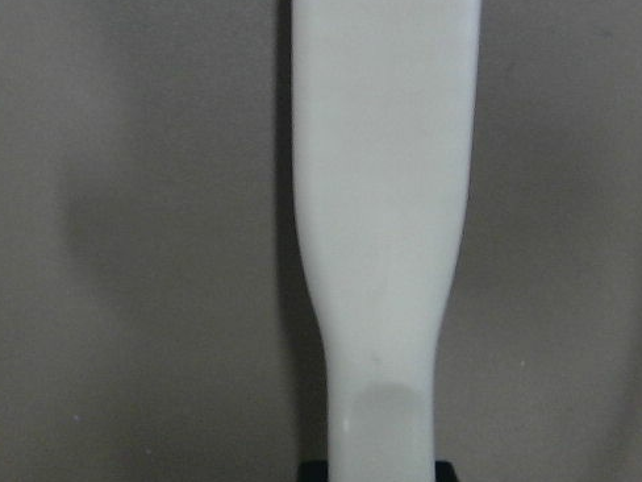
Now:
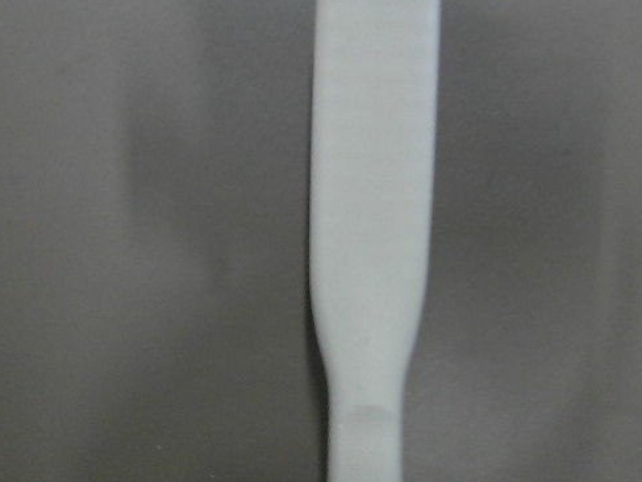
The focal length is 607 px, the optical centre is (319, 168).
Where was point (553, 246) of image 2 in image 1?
[565, 205]
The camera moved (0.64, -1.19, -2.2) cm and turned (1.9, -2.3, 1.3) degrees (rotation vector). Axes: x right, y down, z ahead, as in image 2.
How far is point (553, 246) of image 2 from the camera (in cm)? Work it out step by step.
Match in image 1: (565, 205)
Lens distortion: small
With the camera's turn undone = (565, 205) rotated by (-1.9, 2.3, -1.3) degrees = (596, 220)
Parallax in x = 596 - 553 = 43 px
Pixels from centre = 596 - 319 = 277 px
Depth = (focal length · move right - pixels from centre · move ahead) / parallax = (607 · 0.64 - 277 · (-2.2)) / 43 = (388.48 - (-609.4)) / 43 = 997.88 / 43 = 23.2 cm
